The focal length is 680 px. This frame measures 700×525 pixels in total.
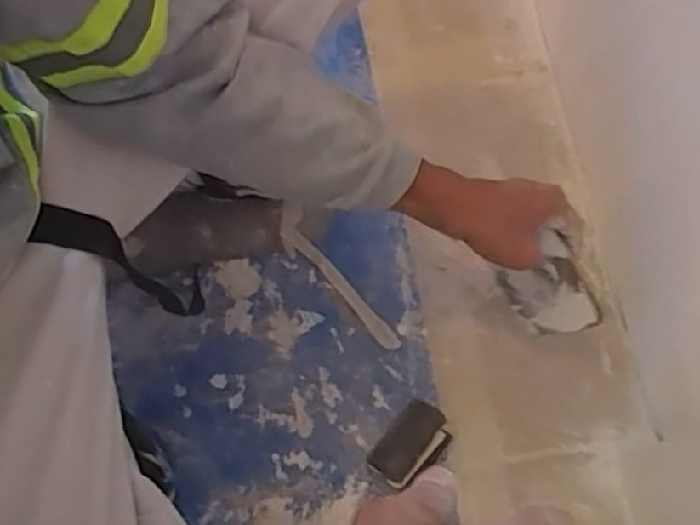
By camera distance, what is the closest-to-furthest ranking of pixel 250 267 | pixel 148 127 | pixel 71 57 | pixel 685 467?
1. pixel 71 57
2. pixel 148 127
3. pixel 685 467
4. pixel 250 267

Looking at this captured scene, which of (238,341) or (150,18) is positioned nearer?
(150,18)

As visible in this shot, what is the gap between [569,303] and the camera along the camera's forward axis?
1.969 feet

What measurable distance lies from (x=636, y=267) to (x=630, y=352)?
84mm

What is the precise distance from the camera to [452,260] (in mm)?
705

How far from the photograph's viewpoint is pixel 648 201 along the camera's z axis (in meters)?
0.67

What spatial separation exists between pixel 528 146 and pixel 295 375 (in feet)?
1.16

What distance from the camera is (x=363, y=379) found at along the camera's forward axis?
2.186 ft

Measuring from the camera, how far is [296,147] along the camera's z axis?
17.79 inches

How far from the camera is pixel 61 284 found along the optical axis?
413 millimetres

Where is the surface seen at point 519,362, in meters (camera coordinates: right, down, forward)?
(0.169, 0.100, 0.676)

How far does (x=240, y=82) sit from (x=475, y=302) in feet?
1.21

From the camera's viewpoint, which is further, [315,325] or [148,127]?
[315,325]

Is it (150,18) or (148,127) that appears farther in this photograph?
(148,127)

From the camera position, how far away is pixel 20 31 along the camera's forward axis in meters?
0.33

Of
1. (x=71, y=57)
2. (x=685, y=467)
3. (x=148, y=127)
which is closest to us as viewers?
(x=71, y=57)

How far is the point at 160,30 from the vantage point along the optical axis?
1.202 ft

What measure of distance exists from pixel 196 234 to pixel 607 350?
43.7cm

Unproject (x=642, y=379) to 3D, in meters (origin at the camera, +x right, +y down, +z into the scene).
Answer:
(0.282, 0.113, 0.652)

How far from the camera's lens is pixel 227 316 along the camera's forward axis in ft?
2.27

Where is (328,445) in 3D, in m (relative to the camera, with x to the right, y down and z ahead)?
(-0.021, 0.176, 0.644)

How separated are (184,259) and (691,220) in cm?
50.2

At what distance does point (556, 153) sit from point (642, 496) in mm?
360
